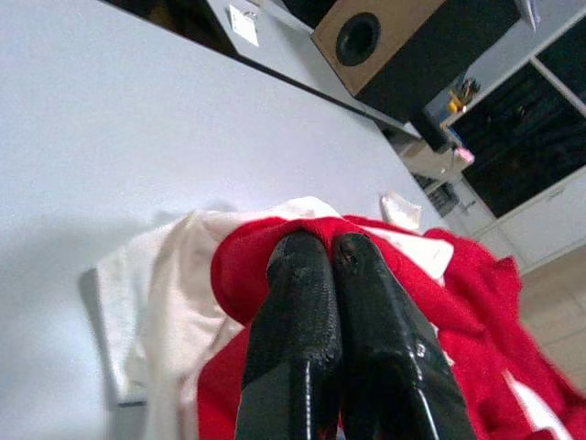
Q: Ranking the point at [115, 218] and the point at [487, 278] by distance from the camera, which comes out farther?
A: The point at [487, 278].
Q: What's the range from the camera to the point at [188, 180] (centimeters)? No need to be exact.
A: 29 centimeters.
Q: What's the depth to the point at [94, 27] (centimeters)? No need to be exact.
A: 32 centimeters.
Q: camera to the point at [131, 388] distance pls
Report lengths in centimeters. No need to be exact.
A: 18 centimeters.
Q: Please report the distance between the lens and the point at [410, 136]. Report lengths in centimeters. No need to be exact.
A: 98 centimeters.
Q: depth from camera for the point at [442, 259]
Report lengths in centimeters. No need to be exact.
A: 34 centimeters.
